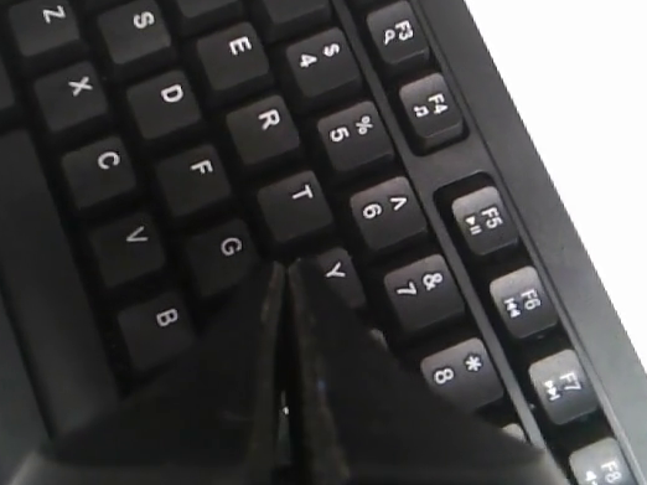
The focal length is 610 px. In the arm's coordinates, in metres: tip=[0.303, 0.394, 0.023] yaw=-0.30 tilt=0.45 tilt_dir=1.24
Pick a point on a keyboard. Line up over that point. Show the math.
Keyboard: at (169, 104)
Where the gripper would land: (283, 330)
Error right in the image ≈ -0.026 m
Error up in the image ≈ 0.048 m
Image right, in the arm's axes = (cos(yaw), sin(yaw)) = (cos(-0.30), sin(-0.30)) = (0.955, -0.296)
Image up, in the arm's axes = (-sin(yaw), cos(yaw)) = (0.296, 0.955)
Move = error right * image right + error up * image up = -0.026 * (0.955, -0.296) + 0.048 * (0.296, 0.955) = (-0.011, 0.054) m
Goal = tip + move = (0.303, 0.394) + (-0.011, 0.054) = (0.292, 0.448) m
Distance to move = sqrt((-0.011)^2 + 0.054^2) = 0.055 m
Lined up already (within 0.02 m)? 0.055 >= 0.02, so no
